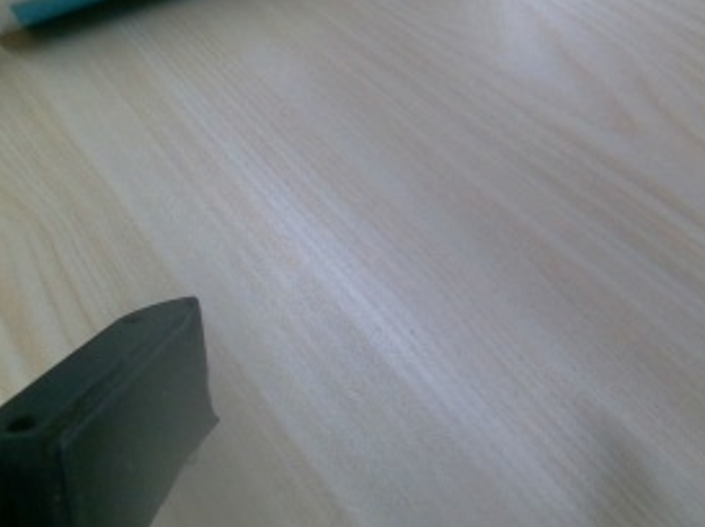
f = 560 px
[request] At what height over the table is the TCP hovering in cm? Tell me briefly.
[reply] The tips are 3.0 cm up.
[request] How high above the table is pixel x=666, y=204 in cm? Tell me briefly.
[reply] It's 0.0 cm up.
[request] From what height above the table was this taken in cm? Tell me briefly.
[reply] The camera is at 13.2 cm.
